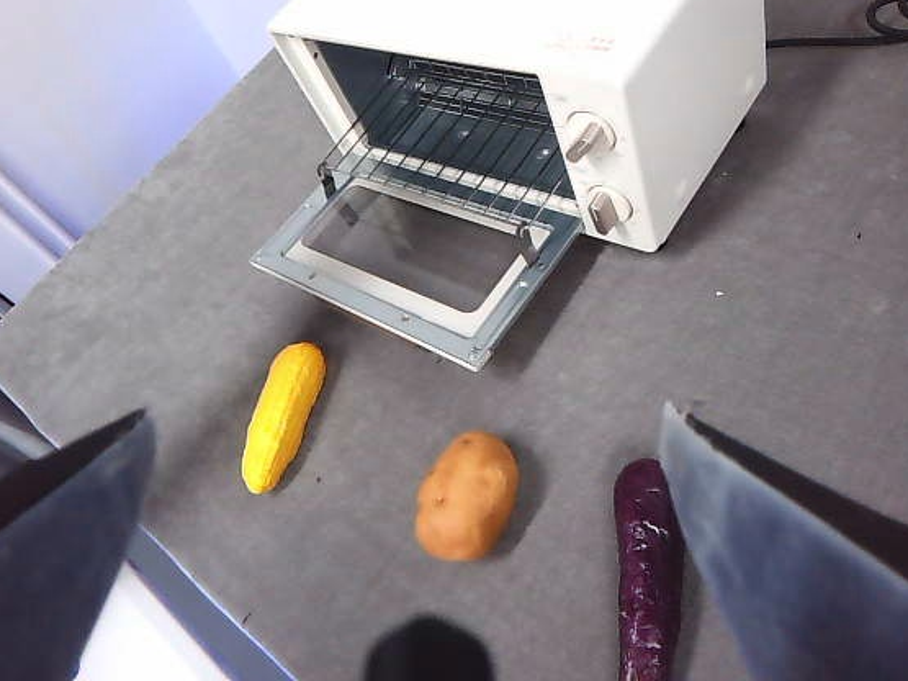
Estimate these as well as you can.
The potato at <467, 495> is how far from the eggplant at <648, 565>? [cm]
12.0 cm
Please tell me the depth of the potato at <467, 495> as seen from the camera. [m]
0.494 m
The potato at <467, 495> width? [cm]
6.6 cm
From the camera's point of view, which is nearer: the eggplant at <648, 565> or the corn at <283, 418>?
The eggplant
